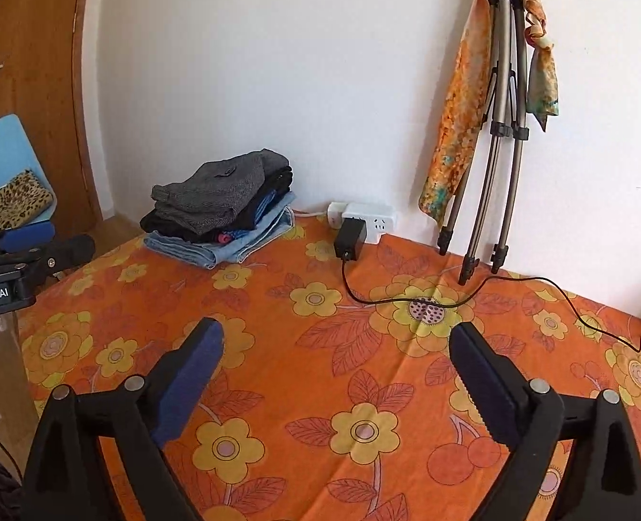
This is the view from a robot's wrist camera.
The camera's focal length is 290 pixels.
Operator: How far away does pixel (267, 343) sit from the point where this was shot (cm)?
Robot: 34.2 centimetres.
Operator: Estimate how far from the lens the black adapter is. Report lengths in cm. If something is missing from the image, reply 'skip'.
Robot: 47.2 centimetres.
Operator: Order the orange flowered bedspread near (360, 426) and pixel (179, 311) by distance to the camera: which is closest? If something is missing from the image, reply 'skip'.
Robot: The orange flowered bedspread near (360, 426).
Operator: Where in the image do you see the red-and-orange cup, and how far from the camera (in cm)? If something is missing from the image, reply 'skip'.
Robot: skip
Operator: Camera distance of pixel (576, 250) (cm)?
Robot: 36.8 centimetres.
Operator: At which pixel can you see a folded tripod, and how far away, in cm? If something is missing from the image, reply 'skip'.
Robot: (499, 130), 30.4 centimetres
